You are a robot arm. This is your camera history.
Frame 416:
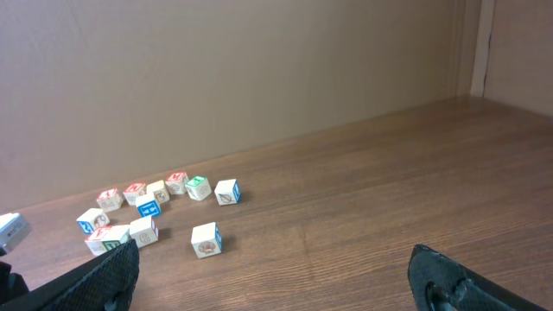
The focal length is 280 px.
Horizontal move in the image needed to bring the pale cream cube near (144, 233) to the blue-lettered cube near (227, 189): right.
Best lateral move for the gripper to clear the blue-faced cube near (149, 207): right.
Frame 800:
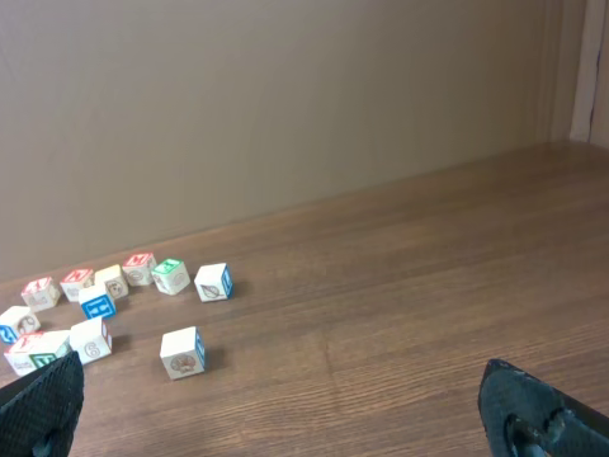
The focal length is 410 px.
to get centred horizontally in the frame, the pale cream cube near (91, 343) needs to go right.
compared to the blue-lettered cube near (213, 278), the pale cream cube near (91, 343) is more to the left in this shot.
